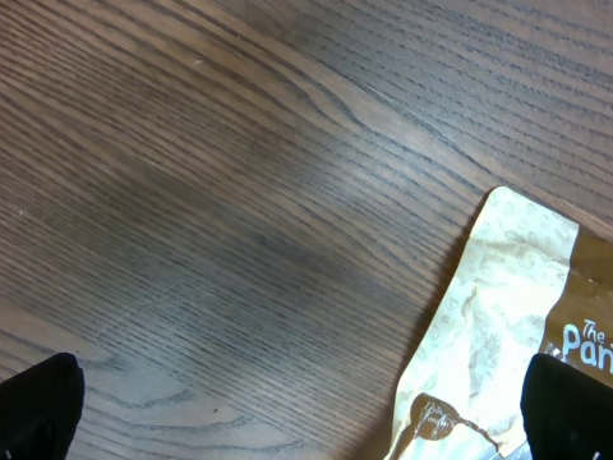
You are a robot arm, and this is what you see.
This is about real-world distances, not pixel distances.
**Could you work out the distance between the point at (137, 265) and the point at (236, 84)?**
About 93 millimetres

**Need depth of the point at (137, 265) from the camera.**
About 189 millimetres

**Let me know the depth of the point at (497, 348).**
About 187 millimetres

